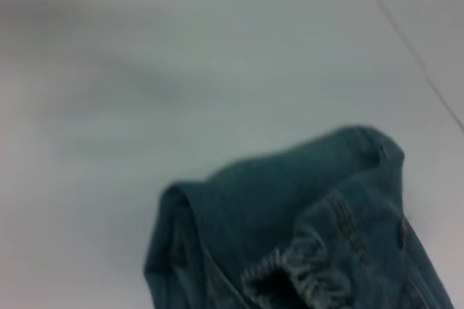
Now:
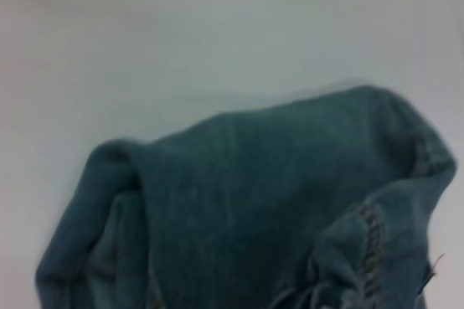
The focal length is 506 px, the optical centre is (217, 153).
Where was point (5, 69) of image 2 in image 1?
[109, 165]
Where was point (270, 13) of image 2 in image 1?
[266, 96]
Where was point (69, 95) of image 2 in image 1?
[146, 172]
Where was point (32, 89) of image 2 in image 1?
[125, 173]
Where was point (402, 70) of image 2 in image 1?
[378, 109]
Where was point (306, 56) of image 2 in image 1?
[298, 116]
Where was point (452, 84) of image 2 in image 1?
[426, 110]
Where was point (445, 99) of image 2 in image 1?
[422, 121]
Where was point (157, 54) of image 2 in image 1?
[194, 138]
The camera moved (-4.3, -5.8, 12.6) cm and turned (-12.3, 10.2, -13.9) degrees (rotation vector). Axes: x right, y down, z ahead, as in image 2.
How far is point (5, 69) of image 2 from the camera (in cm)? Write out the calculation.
In image 1: (109, 165)
Lens distortion: small
With the camera's turn undone = (109, 165) rotated by (12.3, -10.2, 13.9) degrees = (21, 13)
Parallax in y = 13 - 69 = -56 px
Pixels from centre = 13 - 153 = -140 px
Depth = (focal length * move down - pixels from centre * move ahead) / parallax = (506 * (-5.8) - (-140) * 12.6) / (-56) = (-2934.8 - (-1764)) / (-56) = -1170.8 / (-56) = 20.9 cm
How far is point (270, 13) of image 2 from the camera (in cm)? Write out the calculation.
In image 1: (266, 96)
Lens distortion: small
With the camera's turn undone = (266, 96) rotated by (12.3, -10.2, 13.9) degrees = (203, -14)
Parallax in x = 203 - 270 = -67 px
Pixels from centre = 203 - 217 = -14 px
Depth = (focal length * move right - pixels from centre * move ahead) / parallax = (506 * (-4.3) - (-14) * 12.6) / (-67) = (-2175.8 - (-176.4)) / (-67) = -1999.4 / (-67) = 29.8 cm
